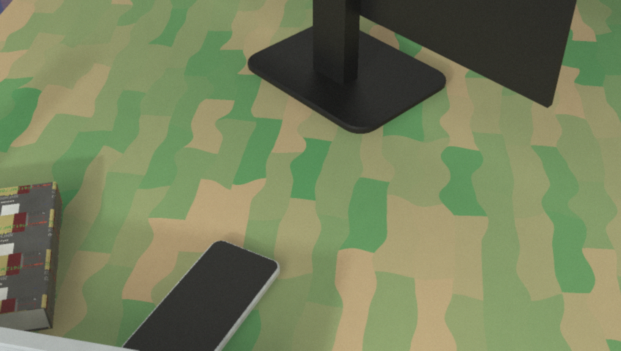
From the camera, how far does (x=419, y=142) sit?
0.897 meters

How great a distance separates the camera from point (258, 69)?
998mm

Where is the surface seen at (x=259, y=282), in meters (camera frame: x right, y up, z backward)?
(-0.047, -0.100, -0.725)

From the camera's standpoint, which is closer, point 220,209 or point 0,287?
point 0,287

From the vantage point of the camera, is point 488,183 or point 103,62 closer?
point 488,183

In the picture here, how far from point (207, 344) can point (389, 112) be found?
1.252 ft

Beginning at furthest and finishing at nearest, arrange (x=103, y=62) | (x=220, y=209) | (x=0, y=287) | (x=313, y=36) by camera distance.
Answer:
(x=103, y=62) → (x=313, y=36) → (x=220, y=209) → (x=0, y=287)

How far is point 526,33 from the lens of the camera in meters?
0.757

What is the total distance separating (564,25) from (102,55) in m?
0.609

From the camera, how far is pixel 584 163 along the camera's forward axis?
2.842ft

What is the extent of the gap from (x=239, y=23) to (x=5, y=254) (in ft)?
1.691

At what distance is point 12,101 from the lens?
0.966m

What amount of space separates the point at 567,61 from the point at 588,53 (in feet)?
0.126

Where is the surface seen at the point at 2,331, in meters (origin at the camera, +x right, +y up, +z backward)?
(-0.237, -0.120, -0.600)

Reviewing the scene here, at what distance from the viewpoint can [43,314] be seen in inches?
26.98

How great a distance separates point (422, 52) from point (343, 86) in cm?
14.5

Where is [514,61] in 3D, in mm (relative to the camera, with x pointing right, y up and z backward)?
(205, 115, -783)

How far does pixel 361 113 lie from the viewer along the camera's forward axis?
3.031 ft

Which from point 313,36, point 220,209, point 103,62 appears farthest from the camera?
point 103,62

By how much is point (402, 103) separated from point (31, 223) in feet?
1.453

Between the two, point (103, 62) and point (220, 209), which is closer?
point (220, 209)

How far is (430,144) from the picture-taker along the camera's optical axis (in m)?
0.894

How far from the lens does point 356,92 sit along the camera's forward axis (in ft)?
3.141
